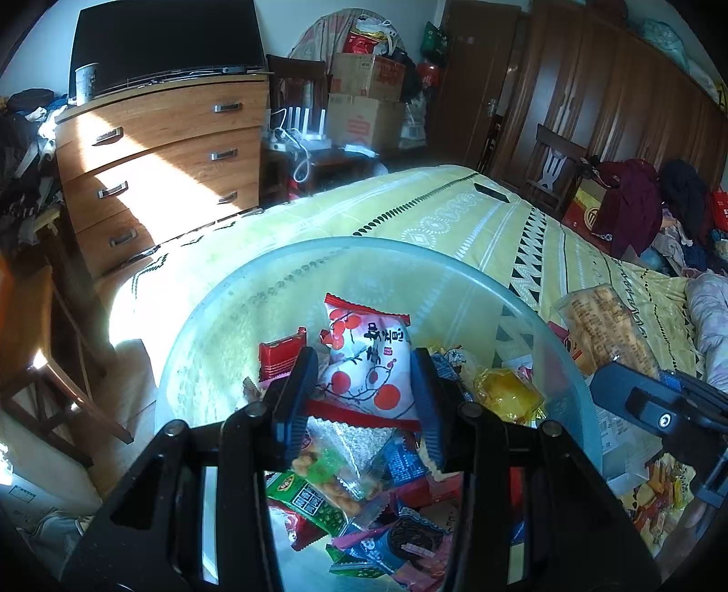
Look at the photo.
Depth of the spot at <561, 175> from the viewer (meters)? approximately 1.440 meters
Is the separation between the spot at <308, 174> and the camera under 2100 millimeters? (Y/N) Y
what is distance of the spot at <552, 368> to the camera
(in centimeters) approximately 22.4 centimeters
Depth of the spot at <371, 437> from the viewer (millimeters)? approximately 168 millimeters
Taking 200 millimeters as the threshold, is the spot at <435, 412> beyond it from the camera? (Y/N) N
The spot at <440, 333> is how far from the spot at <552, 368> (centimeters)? approximately 13.9 centimeters
